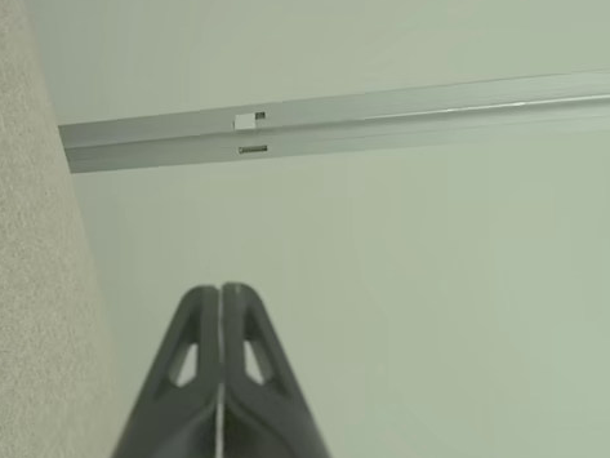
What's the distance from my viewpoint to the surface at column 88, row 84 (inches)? 28.3 inches.
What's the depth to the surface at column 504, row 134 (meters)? 0.803 meters.
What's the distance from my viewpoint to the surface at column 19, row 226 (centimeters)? 31.9 centimeters.
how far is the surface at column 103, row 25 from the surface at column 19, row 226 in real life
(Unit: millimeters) 438 millimeters.
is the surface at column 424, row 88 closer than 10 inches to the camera No.
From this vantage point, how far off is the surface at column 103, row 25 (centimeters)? 68.8 centimeters.
